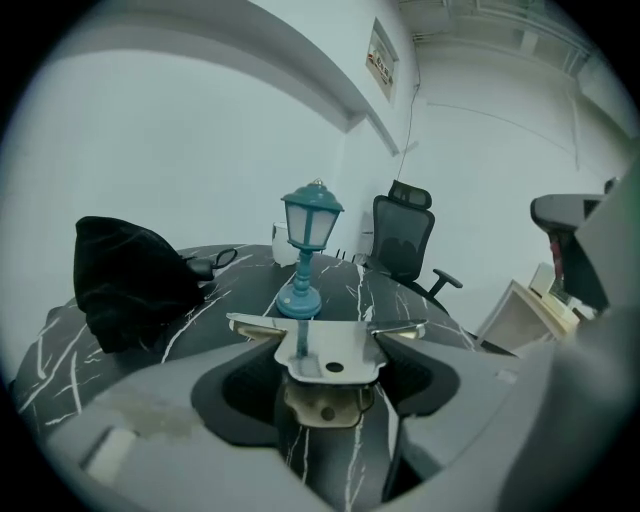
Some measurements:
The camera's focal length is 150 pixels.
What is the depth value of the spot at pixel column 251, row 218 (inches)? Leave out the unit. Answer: 22.1
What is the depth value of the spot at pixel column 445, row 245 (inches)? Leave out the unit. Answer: 43.8
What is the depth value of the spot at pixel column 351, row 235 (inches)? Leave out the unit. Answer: 42.5
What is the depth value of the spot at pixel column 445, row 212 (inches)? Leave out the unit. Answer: 41.6
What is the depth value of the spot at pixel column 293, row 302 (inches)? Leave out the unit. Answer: 8.4
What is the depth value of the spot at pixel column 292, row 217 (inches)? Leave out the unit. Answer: 6.5
